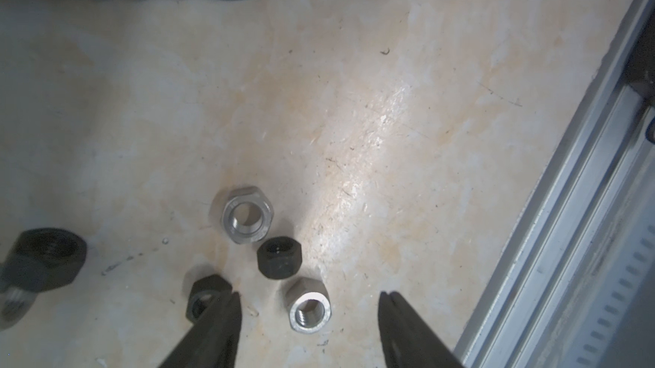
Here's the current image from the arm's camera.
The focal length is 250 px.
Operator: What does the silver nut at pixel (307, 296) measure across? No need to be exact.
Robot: 1 inch
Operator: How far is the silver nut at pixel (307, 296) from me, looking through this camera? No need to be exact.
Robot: 5 inches
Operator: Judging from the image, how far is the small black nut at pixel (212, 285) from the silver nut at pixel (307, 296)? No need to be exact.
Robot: 2 inches
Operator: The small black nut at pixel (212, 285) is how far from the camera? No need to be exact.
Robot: 5 inches
